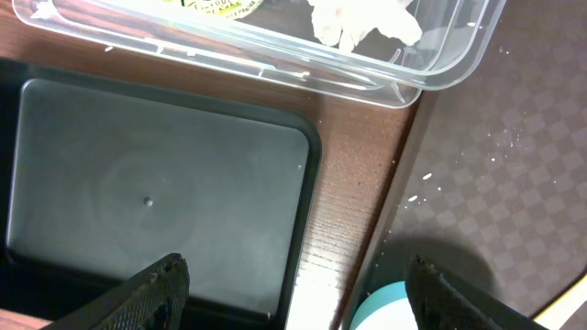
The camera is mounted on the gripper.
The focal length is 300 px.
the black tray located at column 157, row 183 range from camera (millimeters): 249
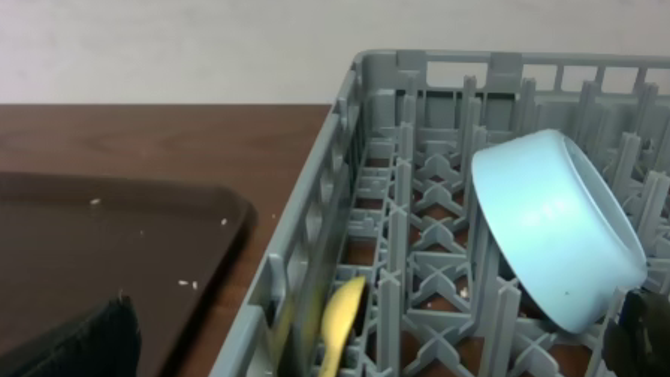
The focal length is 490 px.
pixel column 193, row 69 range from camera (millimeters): 602
